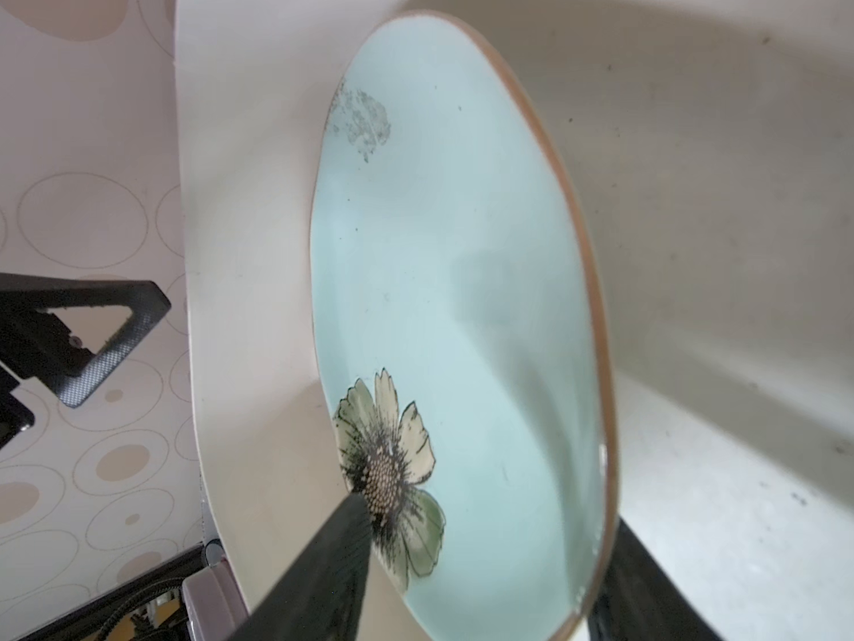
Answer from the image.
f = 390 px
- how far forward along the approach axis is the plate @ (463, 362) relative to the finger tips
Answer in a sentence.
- The approach depth from the fingertips to the plate @ (463, 362) is about 4.3 centimetres.
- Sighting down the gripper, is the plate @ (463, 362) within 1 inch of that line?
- Yep
